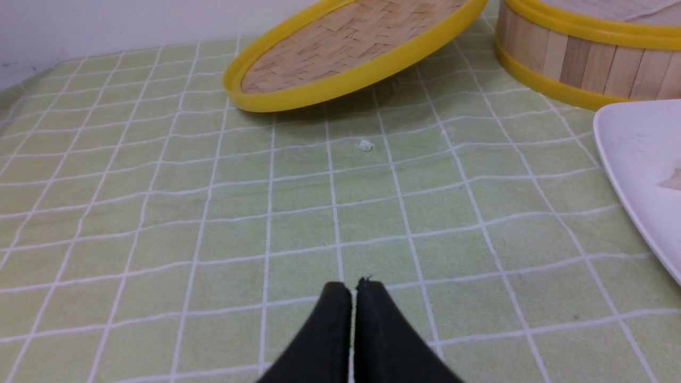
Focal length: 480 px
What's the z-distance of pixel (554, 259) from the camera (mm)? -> 289
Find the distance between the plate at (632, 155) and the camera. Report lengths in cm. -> 33.5
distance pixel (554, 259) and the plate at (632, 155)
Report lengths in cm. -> 11.0
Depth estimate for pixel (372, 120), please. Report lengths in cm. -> 42.3
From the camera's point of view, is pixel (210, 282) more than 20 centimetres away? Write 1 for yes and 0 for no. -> 1
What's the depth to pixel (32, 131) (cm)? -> 47.5
